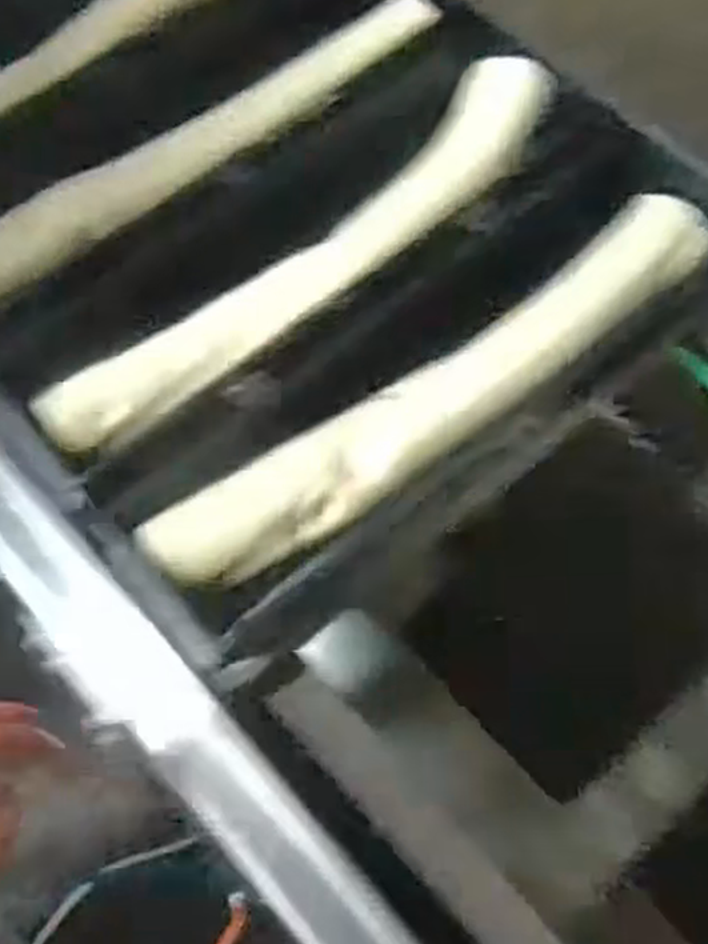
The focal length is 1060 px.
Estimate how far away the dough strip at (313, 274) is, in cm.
58.8
